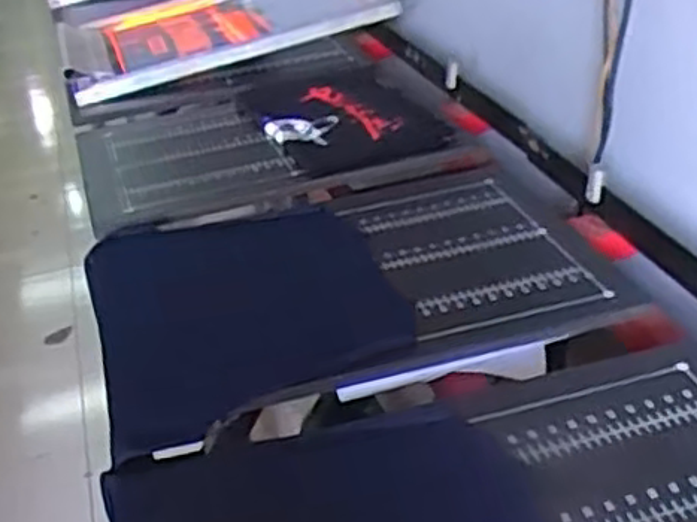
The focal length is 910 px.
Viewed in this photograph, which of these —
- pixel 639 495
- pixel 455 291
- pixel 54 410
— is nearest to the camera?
pixel 639 495

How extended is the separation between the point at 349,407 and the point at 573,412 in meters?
0.230

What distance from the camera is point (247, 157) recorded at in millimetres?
1342

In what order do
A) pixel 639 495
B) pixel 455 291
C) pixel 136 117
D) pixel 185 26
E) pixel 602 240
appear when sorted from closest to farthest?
pixel 639 495 < pixel 455 291 < pixel 602 240 < pixel 136 117 < pixel 185 26

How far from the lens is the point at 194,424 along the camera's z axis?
0.874 meters

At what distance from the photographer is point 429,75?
1.559m

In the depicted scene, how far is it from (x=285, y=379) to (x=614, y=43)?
0.603m

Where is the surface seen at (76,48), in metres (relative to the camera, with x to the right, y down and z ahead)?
(-0.562, -0.440, 1.857)

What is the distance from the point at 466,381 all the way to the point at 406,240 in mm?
195

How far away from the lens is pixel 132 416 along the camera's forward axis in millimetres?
903

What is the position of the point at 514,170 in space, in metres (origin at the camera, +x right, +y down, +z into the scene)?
(0.241, -0.131, 1.331)

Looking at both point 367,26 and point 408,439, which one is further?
point 367,26

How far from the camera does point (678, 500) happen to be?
0.755 metres

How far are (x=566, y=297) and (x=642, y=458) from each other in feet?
0.862

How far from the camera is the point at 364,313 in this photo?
102.4cm

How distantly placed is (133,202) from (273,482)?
60.0cm

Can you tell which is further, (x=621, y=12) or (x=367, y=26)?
(x=367, y=26)

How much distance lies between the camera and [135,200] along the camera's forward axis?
51.36 inches

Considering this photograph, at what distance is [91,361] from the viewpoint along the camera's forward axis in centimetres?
227.0

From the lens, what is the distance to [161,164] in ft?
4.388

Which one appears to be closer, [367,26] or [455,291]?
[455,291]

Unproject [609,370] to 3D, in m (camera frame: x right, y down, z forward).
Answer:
(0.254, 0.107, 0.894)

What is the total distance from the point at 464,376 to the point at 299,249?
26.6cm
